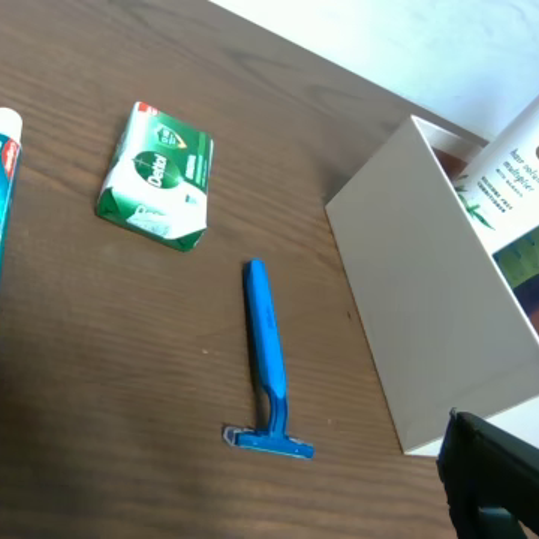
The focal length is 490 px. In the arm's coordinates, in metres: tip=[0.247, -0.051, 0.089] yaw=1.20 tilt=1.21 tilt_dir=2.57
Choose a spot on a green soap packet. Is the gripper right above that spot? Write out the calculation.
Green soap packet: at (154, 192)
Where the gripper would land: below the image
Error right in the image ≈ 0.013 m
Error up in the image ≈ 0.160 m
Image right, in the arm's axes = (cos(yaw), sin(yaw)) = (cos(1.20), sin(1.20)) = (0.362, 0.932)
Image up, in the arm's axes = (-sin(yaw), cos(yaw)) = (-0.932, 0.362)
Move = error right × image right + error up × image up = 0.013 × (0.362, 0.932) + 0.160 × (-0.932, 0.362) = (-0.144, 0.070) m
Goal = tip + move = (0.247, -0.051) + (-0.144, 0.070) = (0.103, 0.019) m
Length of the move = √((-0.144)² + 0.070²) = 0.160 m
Lined up (within 0.02 m)? 0.160 ≥ 0.02, so no
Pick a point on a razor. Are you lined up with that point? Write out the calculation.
Razor: at (267, 440)
Where the gripper would land: below the image
Error right in the image ≈ 0.083 m
Error up in the image ≈ 0.046 m
Image right, in the arm's axes = (cos(yaw), sin(yaw)) = (cos(1.20), sin(1.20)) = (0.362, 0.932)
Image up, in the arm's axes = (-sin(yaw), cos(yaw)) = (-0.932, 0.362)
Move = error right × image right + error up × image up = 0.083 × (0.362, 0.932) + 0.046 × (-0.932, 0.362) = (-0.013, 0.094) m
Goal = tip + move = (0.247, -0.051) + (-0.013, 0.094) = (0.234, 0.043) m
Length of the move = √((-0.013)² + 0.094²) = 0.095 m
Lined up (within 0.02 m)? 0.095 ≥ 0.02, so no
